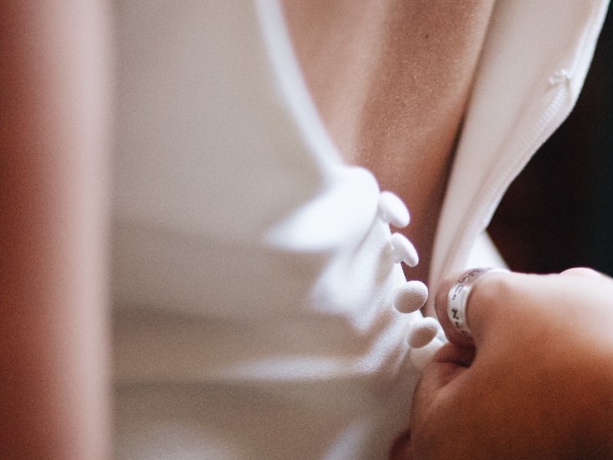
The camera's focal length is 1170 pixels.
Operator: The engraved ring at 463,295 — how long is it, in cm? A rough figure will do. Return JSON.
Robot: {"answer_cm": 2}
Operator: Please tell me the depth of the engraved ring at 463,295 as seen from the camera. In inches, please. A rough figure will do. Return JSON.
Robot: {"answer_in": 15}
